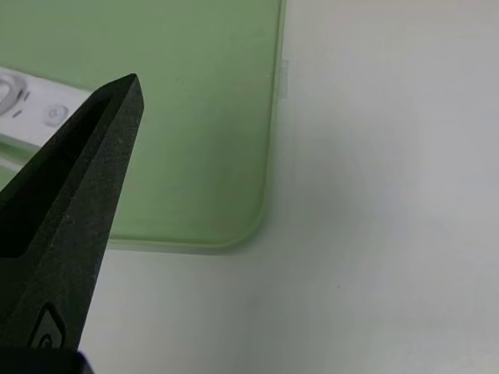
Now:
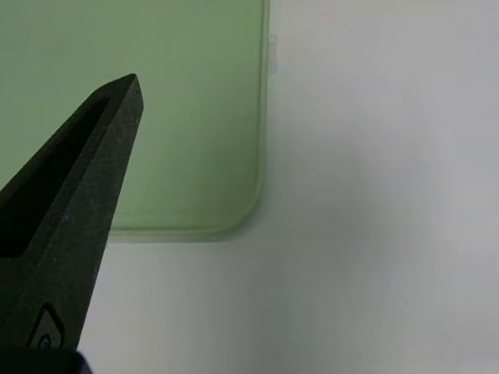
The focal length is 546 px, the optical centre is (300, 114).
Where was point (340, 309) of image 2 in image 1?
[335, 327]
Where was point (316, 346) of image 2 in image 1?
[310, 361]
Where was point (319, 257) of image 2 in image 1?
[317, 277]
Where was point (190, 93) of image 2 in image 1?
[202, 110]
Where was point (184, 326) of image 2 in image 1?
[185, 334]
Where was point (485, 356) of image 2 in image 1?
out of view
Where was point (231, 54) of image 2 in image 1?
[244, 76]
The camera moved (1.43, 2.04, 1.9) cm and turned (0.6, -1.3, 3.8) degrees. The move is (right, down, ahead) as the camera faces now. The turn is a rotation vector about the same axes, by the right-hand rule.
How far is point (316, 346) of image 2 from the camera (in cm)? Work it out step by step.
Same point in image 1: (310, 361)
Lens distortion: small
Without the rotation = (310, 361) rotated by (-0.6, 1.3, -3.8) degrees = (339, 367)
Parallax in x = 339 - 316 = 23 px
Pixels from centre = 339 - 300 = 39 px
Depth = (focal length * move right - pixels from centre * move ahead) / parallax = (546 * 1.43 - 39 * 1.9) / 23 = (780.78 - 74.1) / 23 = 706.68 / 23 = 30.7 cm
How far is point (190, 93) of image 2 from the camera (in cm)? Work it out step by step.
Same point in image 1: (202, 110)
Lens distortion: small
Without the rotation = (202, 110) rotated by (-0.6, 1.3, -3.8) degrees = (215, 122)
Parallax in y = 122 - 93 = 29 px
Pixels from centre = 122 - 114 = 8 px
Depth = (focal length * move down - pixels from centre * move ahead) / parallax = (546 * 2.04 - 8 * 1.9) / 29 = (1113.84 - 15.2) / 29 = 1098.64 / 29 = 37.9 cm
